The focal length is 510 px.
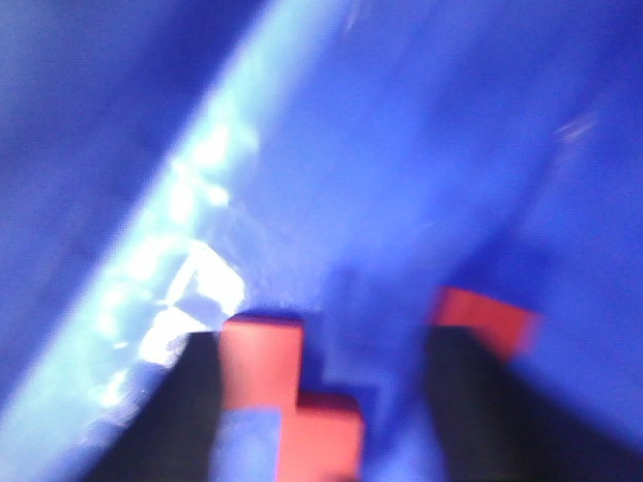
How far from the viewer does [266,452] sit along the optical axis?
0.261 m

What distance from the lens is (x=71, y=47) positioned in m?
0.188

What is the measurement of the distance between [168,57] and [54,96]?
1.94 inches

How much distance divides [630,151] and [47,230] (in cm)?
30.8

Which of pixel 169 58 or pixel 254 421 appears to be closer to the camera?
pixel 169 58

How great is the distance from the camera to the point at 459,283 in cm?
27.8

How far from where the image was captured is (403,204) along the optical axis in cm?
28.2

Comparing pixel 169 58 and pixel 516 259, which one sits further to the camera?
pixel 516 259

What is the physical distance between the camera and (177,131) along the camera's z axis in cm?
27.2

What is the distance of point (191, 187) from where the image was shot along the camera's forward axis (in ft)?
0.905

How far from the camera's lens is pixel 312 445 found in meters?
0.238

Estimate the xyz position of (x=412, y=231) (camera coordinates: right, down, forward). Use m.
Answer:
(0.050, -0.005, 0.281)

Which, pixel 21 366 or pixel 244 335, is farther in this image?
pixel 21 366

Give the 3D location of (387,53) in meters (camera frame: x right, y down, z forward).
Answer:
(0.037, -0.106, 0.287)

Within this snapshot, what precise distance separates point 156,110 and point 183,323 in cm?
10.9

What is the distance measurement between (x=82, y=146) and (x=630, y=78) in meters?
0.295

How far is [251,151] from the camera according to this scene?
27.9 cm

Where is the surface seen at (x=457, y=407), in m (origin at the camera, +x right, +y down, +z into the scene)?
(0.026, 0.032, 0.100)

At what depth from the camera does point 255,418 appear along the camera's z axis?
0.858 ft

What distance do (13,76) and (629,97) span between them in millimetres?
306

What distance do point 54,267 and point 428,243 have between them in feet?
0.639
